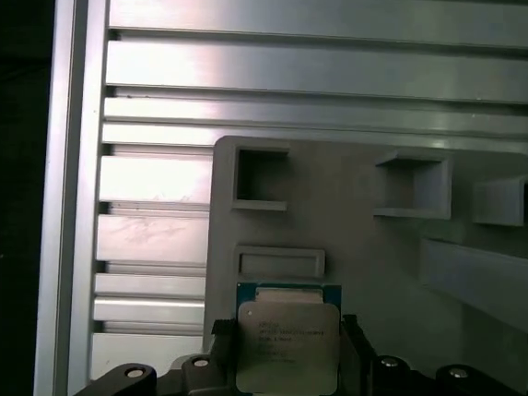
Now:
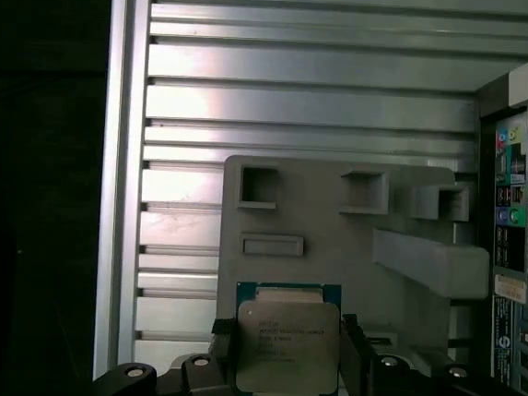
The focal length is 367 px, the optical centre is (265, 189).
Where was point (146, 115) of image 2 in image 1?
[106, 82]
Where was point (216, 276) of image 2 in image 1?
[201, 301]
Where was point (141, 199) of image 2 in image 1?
[99, 198]
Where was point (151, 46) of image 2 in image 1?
out of view
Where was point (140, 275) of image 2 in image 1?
[97, 302]
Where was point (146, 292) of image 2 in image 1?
[106, 325]
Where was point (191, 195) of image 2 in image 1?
[168, 191]
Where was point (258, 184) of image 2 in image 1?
[261, 176]
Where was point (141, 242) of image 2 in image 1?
[99, 257]
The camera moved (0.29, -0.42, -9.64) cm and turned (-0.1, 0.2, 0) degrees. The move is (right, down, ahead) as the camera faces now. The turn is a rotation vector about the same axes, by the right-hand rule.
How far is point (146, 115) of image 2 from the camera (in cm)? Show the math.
Same point in image 1: (106, 82)
Lens distortion: small
With the camera's turn undone = (106, 82) rotated by (0.1, -0.2, 0) degrees = (104, 81)
Disparity in x = 104 − 146 = -42 px
Pixels from centre = 104 − 265 = -161 px
Depth = (focal length × move right − pixels from centre × move ahead) / disparity = (367 × 0.29 − (-161) × (-9.64)) / (-42) = (106.43 − 1552.04) / (-42) = -1445.61 / (-42) = 34.4 cm
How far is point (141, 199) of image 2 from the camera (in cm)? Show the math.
Same point in image 1: (99, 198)
Lens distortion: small
With the camera's turn undone = (99, 198) rotated by (0.1, -0.2, 0) degrees = (97, 197)
Disparity in x = 97 − 141 = -44 px
Pixels from centre = 97 − 265 = -168 px
Depth = (focal length × move right − pixels from centre × move ahead) / disparity = (367 × 0.29 − (-168) × (-9.64)) / (-44) = (106.43 − 1619.52) / (-44) = -1513.09 / (-44) = 34.4 cm
